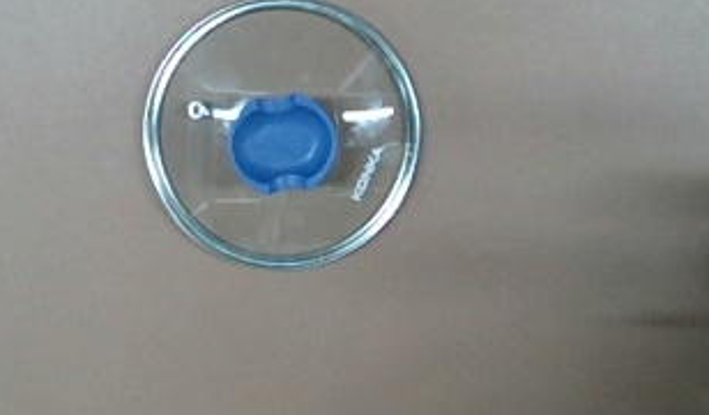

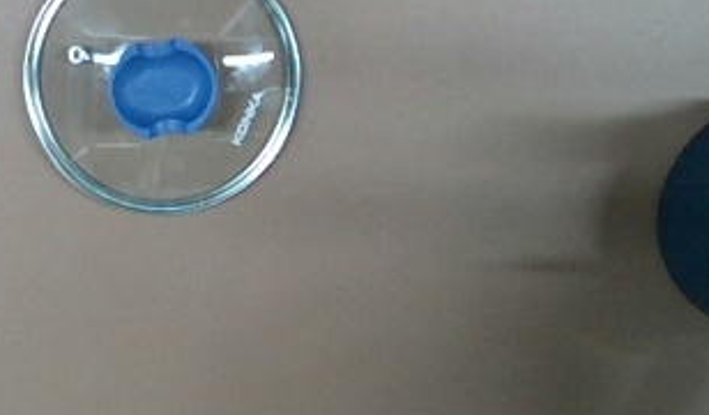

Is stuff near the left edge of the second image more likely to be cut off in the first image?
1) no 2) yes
1
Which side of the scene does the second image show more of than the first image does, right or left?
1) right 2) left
1
